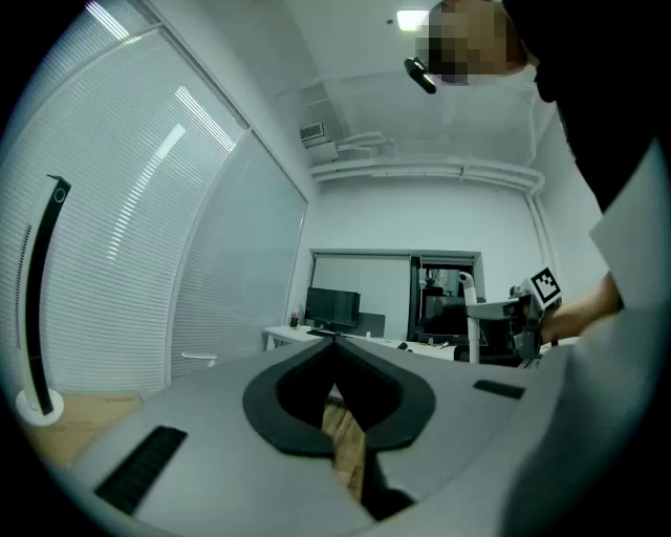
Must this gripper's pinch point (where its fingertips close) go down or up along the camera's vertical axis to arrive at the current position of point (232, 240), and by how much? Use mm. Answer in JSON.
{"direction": "up", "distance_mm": 235}

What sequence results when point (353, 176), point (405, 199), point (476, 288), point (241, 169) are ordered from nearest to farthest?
point (241, 169)
point (476, 288)
point (405, 199)
point (353, 176)

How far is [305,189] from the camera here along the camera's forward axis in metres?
1.934

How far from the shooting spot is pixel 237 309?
1099 millimetres

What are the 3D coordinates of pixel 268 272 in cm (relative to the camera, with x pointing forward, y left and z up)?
(143.1, 60.5, -6.5)

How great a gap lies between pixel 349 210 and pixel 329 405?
232.1 centimetres

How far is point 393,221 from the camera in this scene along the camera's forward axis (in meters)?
1.856

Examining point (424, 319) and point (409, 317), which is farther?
point (409, 317)

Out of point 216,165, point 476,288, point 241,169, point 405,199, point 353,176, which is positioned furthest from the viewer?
point 353,176

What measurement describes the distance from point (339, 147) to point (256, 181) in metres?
1.275

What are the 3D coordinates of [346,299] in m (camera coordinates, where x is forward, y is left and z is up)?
(1.577, -0.138, -0.348)

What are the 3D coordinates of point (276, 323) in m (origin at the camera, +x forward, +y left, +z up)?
(1.535, 0.588, -0.607)

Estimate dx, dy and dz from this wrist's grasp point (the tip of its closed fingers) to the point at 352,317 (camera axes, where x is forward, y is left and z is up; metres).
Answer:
(1.408, -0.190, -0.465)

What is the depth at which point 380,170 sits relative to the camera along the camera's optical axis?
1789 mm

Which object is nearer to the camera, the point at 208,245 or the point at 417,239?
the point at 208,245

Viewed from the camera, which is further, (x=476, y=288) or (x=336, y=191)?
(x=336, y=191)

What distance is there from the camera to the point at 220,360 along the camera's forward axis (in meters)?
0.908

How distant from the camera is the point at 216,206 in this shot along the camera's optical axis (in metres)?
0.885

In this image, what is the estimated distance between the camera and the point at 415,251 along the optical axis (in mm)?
1717

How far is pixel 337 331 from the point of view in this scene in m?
1.581

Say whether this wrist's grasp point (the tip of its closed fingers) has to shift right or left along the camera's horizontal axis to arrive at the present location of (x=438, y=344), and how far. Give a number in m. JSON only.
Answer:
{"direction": "right", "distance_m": 0.995}

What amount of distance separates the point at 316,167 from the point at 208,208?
1.572 metres

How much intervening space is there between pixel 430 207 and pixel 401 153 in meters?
0.851

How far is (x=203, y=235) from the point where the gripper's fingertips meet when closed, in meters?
1.115

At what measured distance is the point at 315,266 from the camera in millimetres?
2167

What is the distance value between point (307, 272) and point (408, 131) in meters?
2.450

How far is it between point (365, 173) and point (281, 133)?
1.131 meters
